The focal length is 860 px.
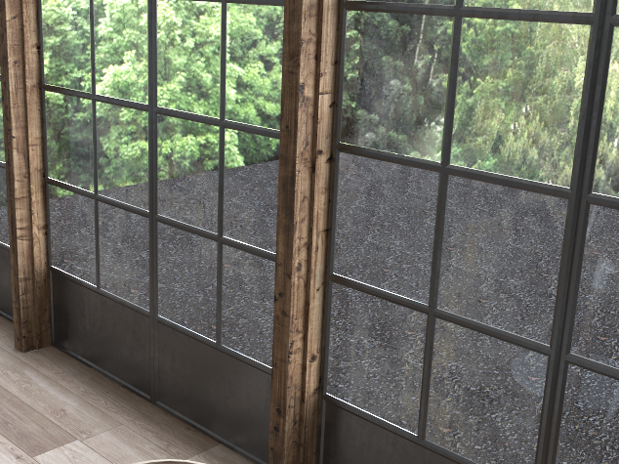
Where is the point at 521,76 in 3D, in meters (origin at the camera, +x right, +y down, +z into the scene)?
(0.55, -0.40, 2.24)

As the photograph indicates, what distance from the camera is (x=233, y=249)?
3.15 meters

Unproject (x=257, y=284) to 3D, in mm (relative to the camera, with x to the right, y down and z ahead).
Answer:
(-188, 189, 3094)

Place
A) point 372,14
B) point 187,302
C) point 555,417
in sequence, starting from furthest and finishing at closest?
1. point 187,302
2. point 372,14
3. point 555,417

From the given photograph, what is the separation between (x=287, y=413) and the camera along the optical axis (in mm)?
2887

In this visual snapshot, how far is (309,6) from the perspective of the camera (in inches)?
99.8

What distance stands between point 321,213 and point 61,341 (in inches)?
76.7

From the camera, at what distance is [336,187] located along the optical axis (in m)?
2.75

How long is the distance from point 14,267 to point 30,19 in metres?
1.15

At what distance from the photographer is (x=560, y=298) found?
227 centimetres

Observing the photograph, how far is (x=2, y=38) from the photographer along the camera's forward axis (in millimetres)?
3747

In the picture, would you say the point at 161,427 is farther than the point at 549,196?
Yes

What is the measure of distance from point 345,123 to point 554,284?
814 mm

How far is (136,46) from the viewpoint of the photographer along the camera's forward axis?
11.0 ft

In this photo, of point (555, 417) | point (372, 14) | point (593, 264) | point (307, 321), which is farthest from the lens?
point (307, 321)

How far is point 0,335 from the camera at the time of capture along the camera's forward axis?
4.31m

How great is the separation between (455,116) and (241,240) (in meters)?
1.03

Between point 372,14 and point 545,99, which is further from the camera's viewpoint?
point 372,14

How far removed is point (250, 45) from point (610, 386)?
5.13 ft

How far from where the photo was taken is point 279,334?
112 inches

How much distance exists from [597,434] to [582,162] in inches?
28.0

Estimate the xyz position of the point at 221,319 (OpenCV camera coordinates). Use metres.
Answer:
(-0.34, 0.33, 3.27)

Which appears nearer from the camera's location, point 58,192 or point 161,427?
point 161,427
